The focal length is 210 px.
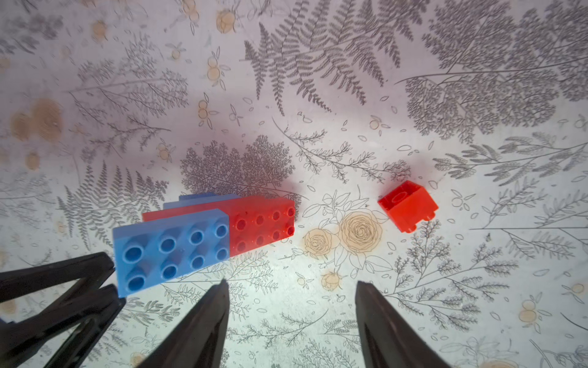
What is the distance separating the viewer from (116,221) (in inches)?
9.39

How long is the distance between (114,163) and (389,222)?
29.3 centimetres

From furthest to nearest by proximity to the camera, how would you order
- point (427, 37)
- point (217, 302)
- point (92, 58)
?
point (92, 58) → point (427, 37) → point (217, 302)

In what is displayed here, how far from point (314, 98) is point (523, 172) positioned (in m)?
0.177

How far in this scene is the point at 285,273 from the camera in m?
0.212

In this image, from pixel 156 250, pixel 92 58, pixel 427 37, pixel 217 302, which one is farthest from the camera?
pixel 92 58

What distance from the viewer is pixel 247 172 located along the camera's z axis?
0.203 metres

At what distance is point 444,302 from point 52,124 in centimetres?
44.6

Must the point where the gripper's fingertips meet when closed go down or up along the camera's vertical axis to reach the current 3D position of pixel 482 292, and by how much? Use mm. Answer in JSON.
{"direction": "down", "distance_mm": 41}

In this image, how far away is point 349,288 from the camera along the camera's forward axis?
0.663ft

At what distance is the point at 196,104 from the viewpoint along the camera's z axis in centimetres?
20.3

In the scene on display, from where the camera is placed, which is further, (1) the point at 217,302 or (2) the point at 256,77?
(2) the point at 256,77

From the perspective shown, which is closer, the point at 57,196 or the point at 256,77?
the point at 256,77

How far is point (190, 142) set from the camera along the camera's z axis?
0.209 m

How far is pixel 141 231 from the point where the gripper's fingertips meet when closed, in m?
0.091

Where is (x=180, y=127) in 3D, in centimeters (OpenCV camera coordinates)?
(-11.1, -5.0, 20.9)

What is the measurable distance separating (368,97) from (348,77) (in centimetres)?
2.3

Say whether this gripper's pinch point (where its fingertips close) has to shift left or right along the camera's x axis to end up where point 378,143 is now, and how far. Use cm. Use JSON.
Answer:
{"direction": "right", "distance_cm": 7.2}

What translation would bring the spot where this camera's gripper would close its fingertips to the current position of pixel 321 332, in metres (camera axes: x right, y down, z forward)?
(0.027, 0.096, 0.120)

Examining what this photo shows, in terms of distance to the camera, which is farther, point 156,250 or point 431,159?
point 431,159

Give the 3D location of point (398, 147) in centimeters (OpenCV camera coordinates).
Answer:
(9.3, -2.7, 17.7)

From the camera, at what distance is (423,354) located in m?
0.059

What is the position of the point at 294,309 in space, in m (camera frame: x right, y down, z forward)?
(0.005, 0.125, 0.216)

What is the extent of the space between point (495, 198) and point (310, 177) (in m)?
0.153

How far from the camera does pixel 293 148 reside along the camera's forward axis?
0.631 feet

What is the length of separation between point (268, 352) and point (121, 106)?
29.4 cm

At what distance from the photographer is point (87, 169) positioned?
235 millimetres
